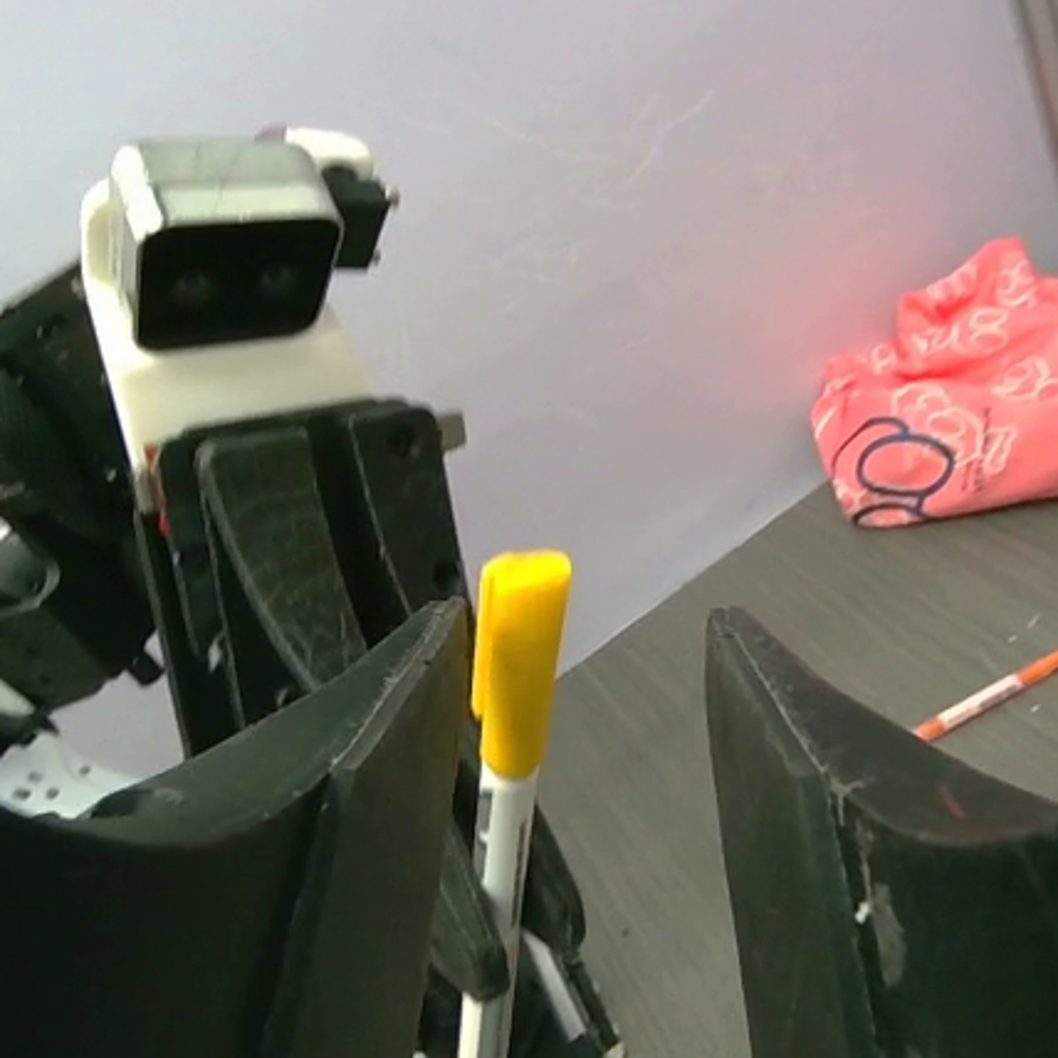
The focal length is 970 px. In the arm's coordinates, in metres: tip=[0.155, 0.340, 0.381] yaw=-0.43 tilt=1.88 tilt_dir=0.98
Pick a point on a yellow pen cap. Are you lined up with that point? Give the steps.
Yellow pen cap: at (525, 589)
Where the gripper would land if lowered vertically: (583, 624)
Gap right in the picture ≈ -0.004 m
Gap up in the picture ≈ -0.001 m
Picture right, in the arm's axes = (cos(yaw), sin(yaw)) = (cos(-0.43), sin(-0.43)) = (0.909, -0.417)
Picture up, in the arm's axes = (-sin(yaw), cos(yaw)) = (0.417, 0.909)
Move = gap right · picture right + gap up · picture up = -0.004 · (0.909, -0.417) + (-0.001) · (0.417, 0.909) = (-0.004, 0.001) m
New position = tip + move = (0.155, 0.340) + (-0.004, 0.001) = (0.151, 0.341) m
Length of the move = √((-0.004)² + 0.001²) = 0.004 m
Lined up (within 0.02 m)? 0.004 < 0.02, so yes
